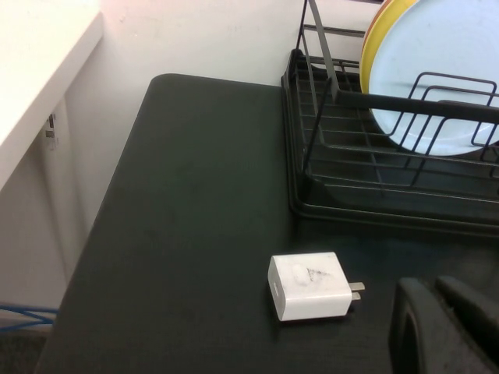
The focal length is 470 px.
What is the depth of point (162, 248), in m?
0.411
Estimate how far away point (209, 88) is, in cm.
65.9
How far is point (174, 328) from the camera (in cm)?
34.8
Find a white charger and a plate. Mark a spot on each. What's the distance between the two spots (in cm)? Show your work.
White charger: at (309, 286), depth ~ 35.8 cm
Plate: at (437, 77), depth ~ 50.5 cm
Difference in the image plane ~ 24.8 cm
Depth difference = 50.5 - 35.8 = 14.7 cm
Distance = sqrt(difference in the image plane**2 + depth difference**2) = sqrt(24.8**2 + 14.7**2) = 28.8 cm
